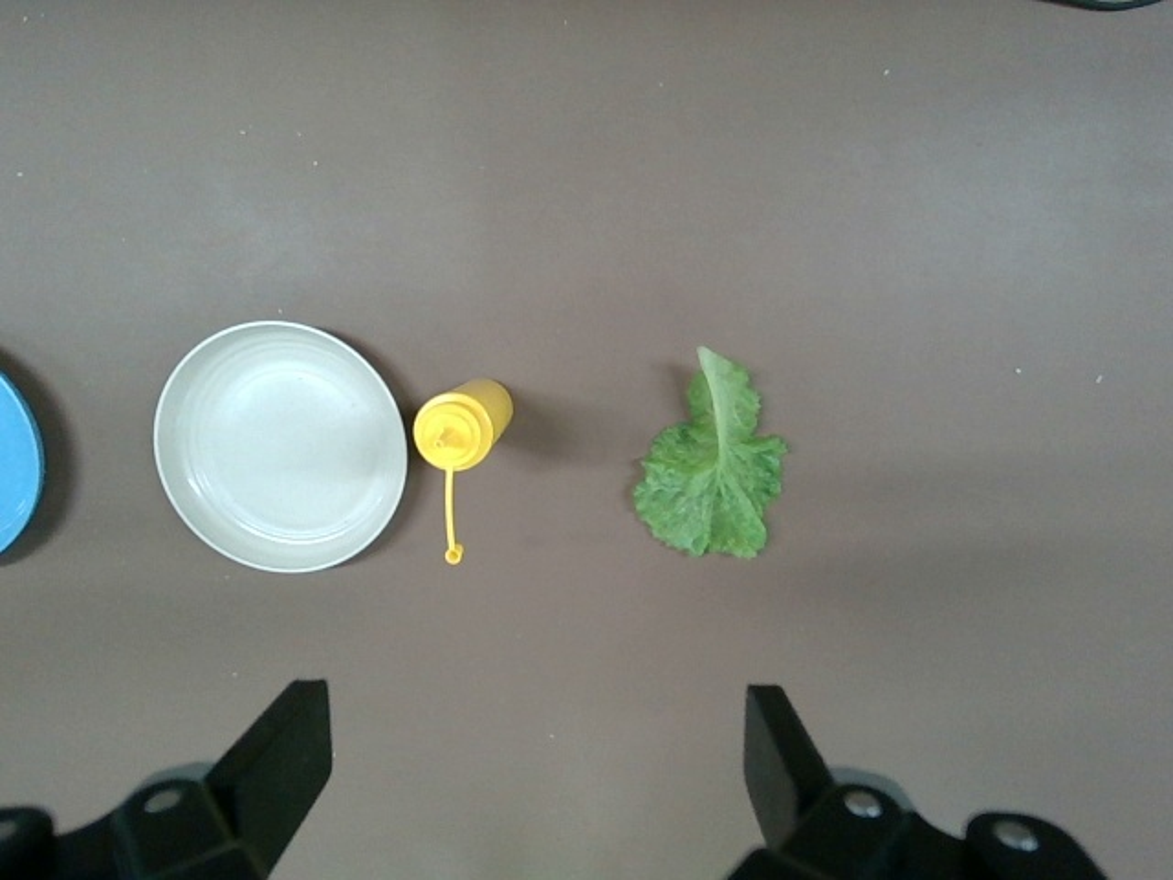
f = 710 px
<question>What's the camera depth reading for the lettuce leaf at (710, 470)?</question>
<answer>54.9 cm.</answer>
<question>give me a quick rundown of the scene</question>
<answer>A pale round plate, a yellow squeeze bottle and a green lettuce leaf sit in a row on a plain brownish-grey surface. Part of a round blue item is cut off at the left edge, and a dark-rimmed object just peeks in at the top right. Two black gripper fingers reach in from the bottom.</answer>
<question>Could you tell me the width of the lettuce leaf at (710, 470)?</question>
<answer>10.6 cm.</answer>
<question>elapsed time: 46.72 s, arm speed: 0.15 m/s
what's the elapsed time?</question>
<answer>46.72 s</answer>
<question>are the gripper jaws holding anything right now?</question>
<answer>No, there's nothing between the jaws.</answer>
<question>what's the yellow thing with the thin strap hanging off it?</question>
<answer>It's a squeeze bottle, like the kind used for mustard.</answer>
